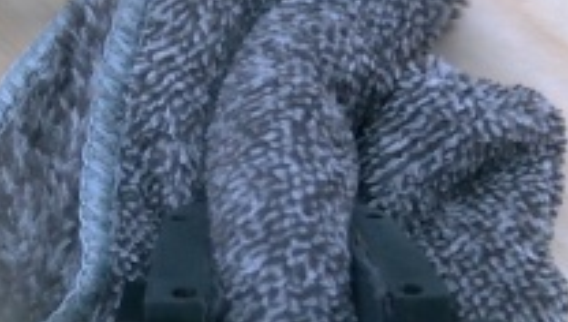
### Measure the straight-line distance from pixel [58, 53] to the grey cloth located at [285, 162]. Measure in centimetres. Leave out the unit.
4

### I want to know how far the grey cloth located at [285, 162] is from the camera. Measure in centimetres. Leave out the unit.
8

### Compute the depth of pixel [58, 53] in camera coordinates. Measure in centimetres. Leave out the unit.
9

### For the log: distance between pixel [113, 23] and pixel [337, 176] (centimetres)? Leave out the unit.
4

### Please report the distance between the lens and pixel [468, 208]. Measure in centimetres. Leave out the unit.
10

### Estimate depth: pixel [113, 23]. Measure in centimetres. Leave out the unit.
9

